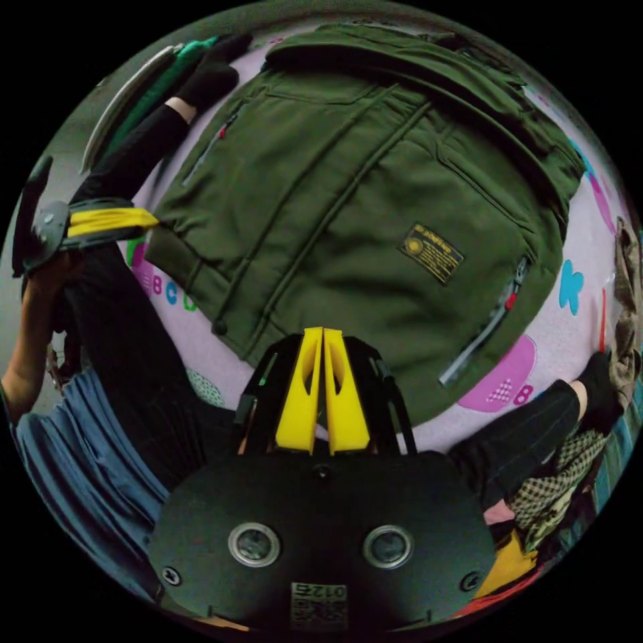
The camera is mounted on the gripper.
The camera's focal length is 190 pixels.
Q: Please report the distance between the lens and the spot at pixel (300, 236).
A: Close to 0.134 meters.
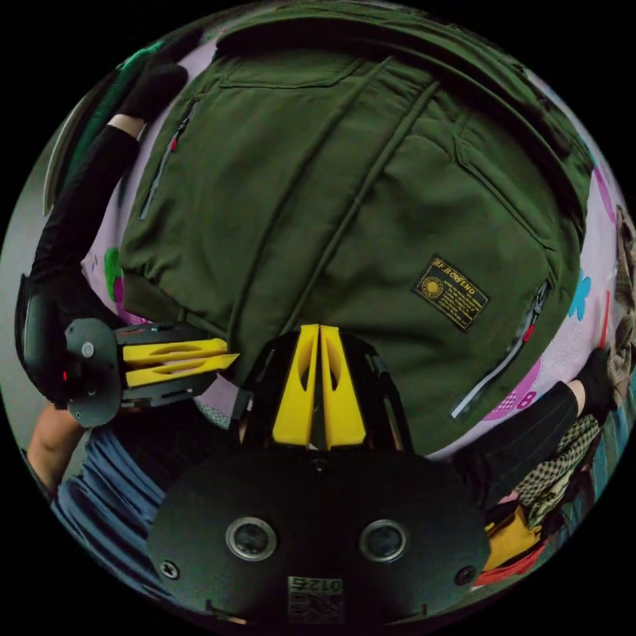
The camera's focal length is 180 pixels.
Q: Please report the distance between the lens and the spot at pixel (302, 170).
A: Close to 0.083 meters.
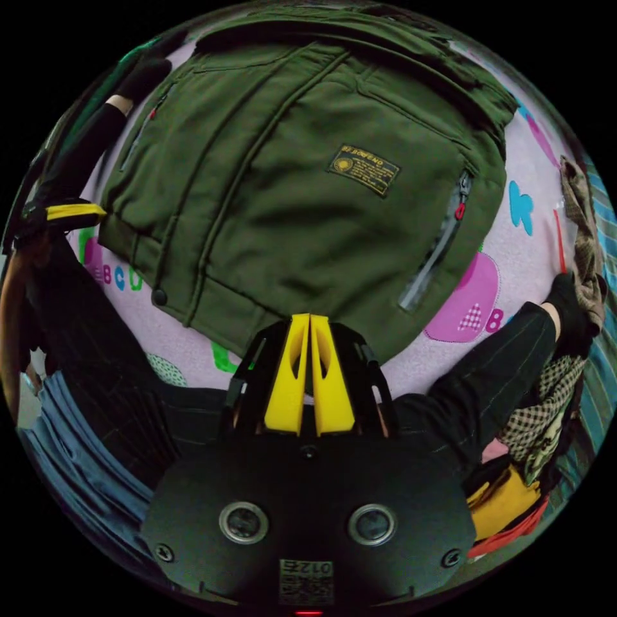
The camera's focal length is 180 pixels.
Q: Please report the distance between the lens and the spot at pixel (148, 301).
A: Close to 0.169 meters.
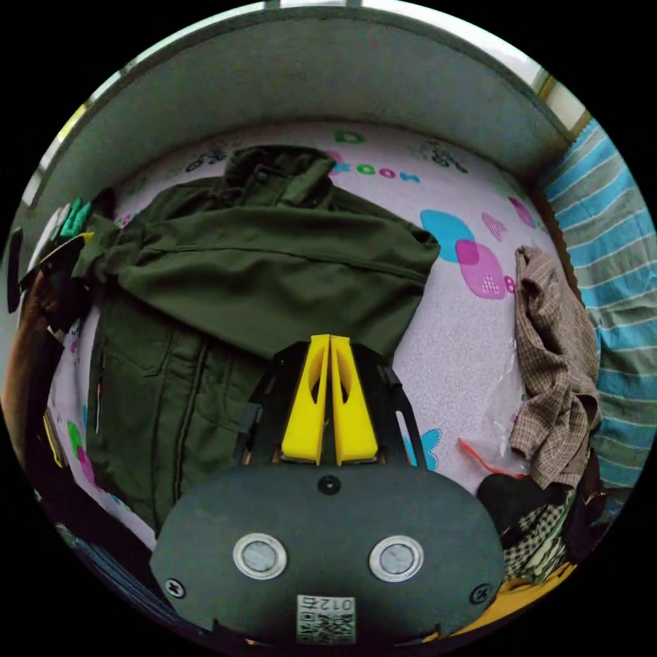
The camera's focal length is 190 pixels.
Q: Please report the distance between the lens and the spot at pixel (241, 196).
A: Close to 0.210 meters.
